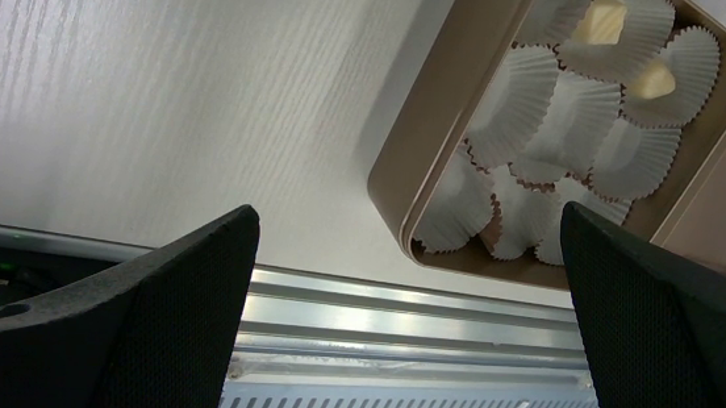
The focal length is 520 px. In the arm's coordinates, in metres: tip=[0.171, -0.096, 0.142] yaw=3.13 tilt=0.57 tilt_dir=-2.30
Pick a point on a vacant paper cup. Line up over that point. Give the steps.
Vacant paper cup: at (509, 115)
Spot straight below the gripper: (302, 74)
Error right in the picture ≈ 0.115 m
Error up in the picture ≈ -0.035 m
Picture right, in the arm's axes = (cos(yaw), sin(yaw)) = (cos(3.13), sin(3.13)) = (-1.000, 0.012)
Picture up, in the arm's axes = (-sin(yaw), cos(yaw)) = (-0.012, -1.000)
Move = error right * picture right + error up * picture up = 0.115 * (-1.000, 0.012) + (-0.035) * (-0.012, -1.000) = (-0.115, 0.036) m
Goal = tip + move = (0.171, -0.096) + (-0.115, 0.036) = (0.056, -0.060) m
Length of the move = sqrt((-0.115)^2 + 0.036^2) = 0.121 m
Lined up before the move (within 0.02 m)? 0.121 >= 0.02, so no
